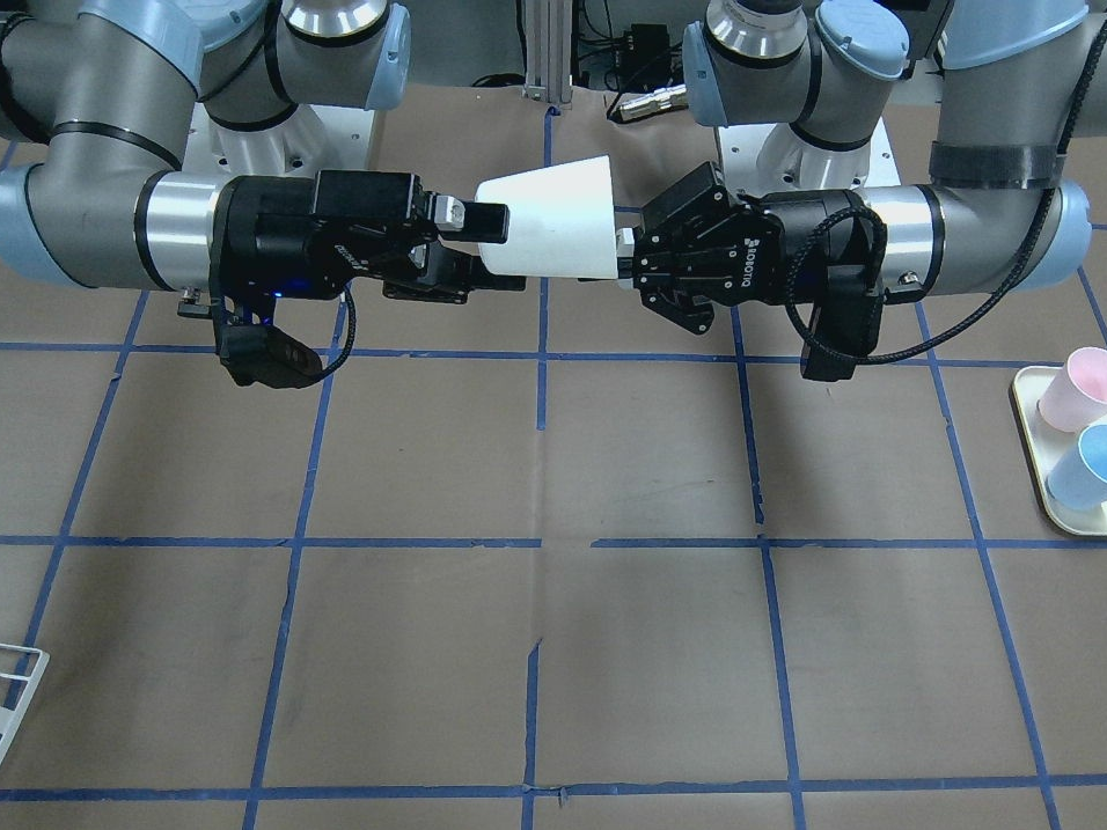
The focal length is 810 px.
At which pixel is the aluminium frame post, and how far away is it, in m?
(547, 23), 1.092 m
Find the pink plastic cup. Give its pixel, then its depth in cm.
(1092, 381), 93.4 cm
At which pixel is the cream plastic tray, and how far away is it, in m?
(1042, 442), 0.939 m
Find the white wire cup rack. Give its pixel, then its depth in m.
(19, 692), 0.746 m
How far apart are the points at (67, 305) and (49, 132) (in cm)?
55.3
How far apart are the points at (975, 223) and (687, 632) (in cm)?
47.2
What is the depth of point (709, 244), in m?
0.523
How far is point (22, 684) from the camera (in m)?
0.748
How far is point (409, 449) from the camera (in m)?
0.900
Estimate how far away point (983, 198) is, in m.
0.512
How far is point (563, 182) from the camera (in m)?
0.487
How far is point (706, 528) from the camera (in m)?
0.868
